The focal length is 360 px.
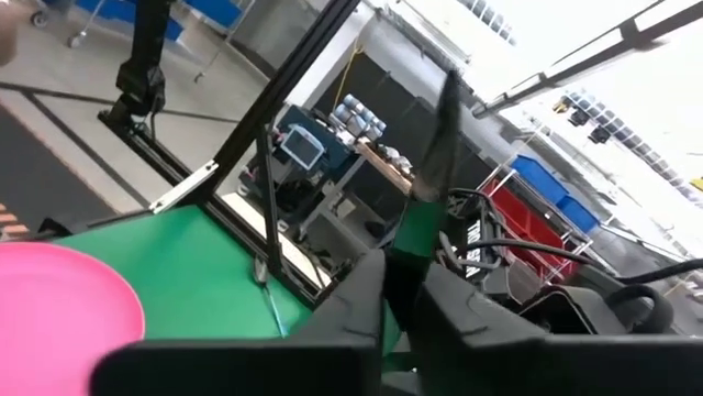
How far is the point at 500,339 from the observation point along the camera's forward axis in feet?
0.19

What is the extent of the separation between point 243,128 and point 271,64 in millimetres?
4582

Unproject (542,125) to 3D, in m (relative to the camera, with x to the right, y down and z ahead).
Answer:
(2.133, -0.834, 3.999)

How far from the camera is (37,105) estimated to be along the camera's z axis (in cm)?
198.5

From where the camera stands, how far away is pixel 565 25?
112.50 inches

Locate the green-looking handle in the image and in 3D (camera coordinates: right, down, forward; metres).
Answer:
(416, 241), at (0.015, 0.010, 0.083)

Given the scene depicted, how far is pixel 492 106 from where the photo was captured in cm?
431.7

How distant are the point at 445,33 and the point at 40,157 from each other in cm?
400.8

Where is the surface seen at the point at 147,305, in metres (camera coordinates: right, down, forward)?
(-0.281, 0.144, 0.483)

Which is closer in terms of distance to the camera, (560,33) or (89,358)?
(89,358)

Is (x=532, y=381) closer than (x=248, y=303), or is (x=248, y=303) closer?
(x=532, y=381)

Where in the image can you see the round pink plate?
[55, 308]

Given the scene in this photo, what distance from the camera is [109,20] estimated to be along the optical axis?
3.32 metres

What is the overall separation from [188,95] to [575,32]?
3.56 m

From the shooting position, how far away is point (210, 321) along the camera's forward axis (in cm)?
53.6

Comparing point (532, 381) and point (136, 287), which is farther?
point (136, 287)

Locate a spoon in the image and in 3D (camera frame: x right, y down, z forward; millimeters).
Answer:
[266,288], at (-170, 174, 697)

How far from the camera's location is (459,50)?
13.798 ft

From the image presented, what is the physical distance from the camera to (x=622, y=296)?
0.730 ft

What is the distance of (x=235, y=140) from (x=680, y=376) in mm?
743
